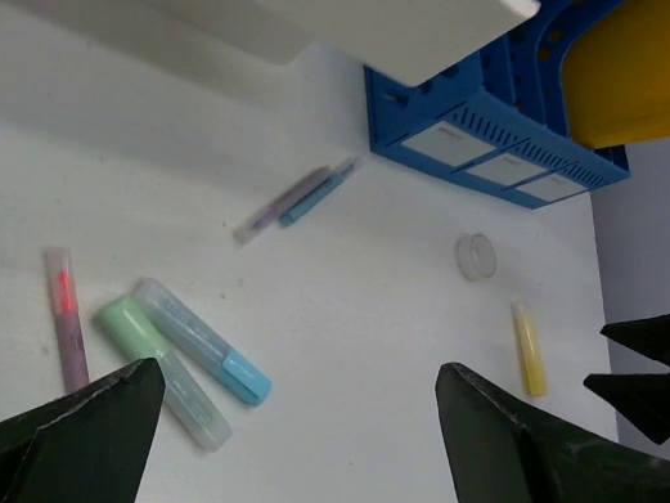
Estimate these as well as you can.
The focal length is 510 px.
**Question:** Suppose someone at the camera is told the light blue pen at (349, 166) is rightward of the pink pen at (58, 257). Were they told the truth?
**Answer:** yes

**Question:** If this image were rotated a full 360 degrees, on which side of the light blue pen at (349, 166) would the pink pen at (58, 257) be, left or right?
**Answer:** left

